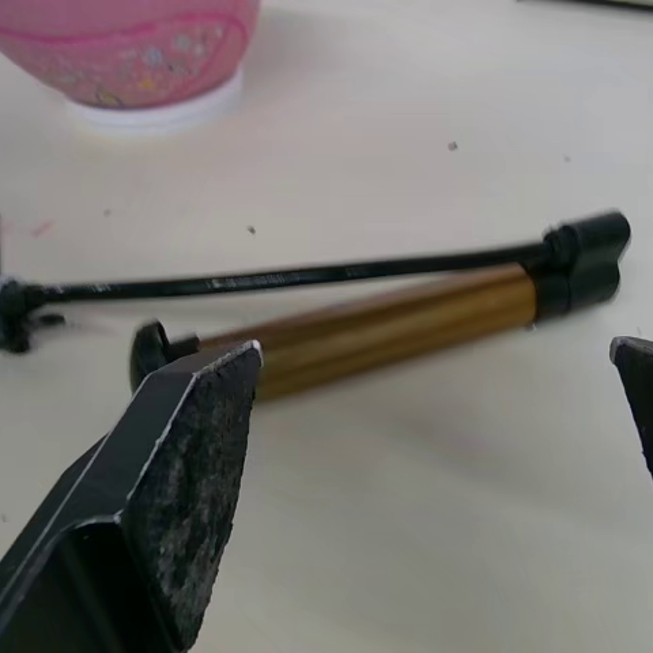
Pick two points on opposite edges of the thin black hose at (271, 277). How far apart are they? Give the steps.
Actual size ≈ 19.1 cm
Edge pixels: (32, 299), (552, 253)
Size in the image = √((552 - 32)² + (299 - 253)²) = 522 px
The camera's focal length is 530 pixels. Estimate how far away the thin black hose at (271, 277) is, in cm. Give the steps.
Distance from the camera = focal length × actual size / size in the image = 530 × 19.1 / 522 = 19.4 cm
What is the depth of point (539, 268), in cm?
19.0
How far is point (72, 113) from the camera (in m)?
0.34
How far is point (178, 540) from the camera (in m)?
0.07
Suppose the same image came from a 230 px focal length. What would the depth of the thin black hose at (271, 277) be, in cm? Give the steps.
Distance from the camera = focal length × actual size / size in the image = 230 × 19.1 / 522 = 8.4 cm
